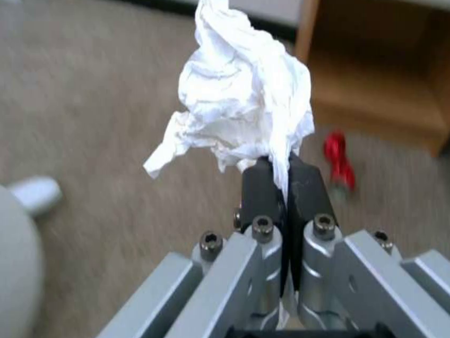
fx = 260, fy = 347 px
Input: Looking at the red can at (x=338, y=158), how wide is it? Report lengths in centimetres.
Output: 4.6 cm.
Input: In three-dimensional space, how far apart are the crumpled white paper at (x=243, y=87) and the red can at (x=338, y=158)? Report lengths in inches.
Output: 19.8 in.
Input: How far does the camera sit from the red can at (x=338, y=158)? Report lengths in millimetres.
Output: 585 mm.
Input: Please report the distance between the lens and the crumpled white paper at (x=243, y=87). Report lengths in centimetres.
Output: 12.3 cm.
